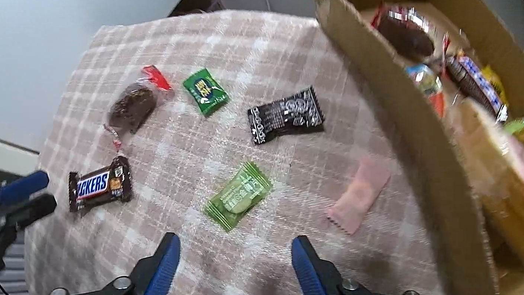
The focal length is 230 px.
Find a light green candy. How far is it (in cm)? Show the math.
Position in the image: (238, 197)
Opposite edges: (215, 221), (262, 172)
Size in the image = √((262 - 215)² + (221 - 172)²) = 68 px
Actual size ≈ 4.6 cm
Distance = focal length · actual size / size in the image = 230 · 4.6 / 68 = 15.6 cm
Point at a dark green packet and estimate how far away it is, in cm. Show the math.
Position in the image: (206, 92)
Opposite edges: (194, 99), (217, 82)
Size in the image = √((217 - 194)² + (99 - 82)²) = 29 px
Actual size ≈ 2.3 cm
Distance = focal length · actual size / size in the image = 230 · 2.3 / 29 = 18.2 cm
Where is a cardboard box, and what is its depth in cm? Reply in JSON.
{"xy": [400, 94], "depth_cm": 9.3}
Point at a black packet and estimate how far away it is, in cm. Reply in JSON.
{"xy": [286, 115], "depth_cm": 14.3}
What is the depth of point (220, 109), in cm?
17.0
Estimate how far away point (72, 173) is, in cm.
19.3
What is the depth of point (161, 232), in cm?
16.7
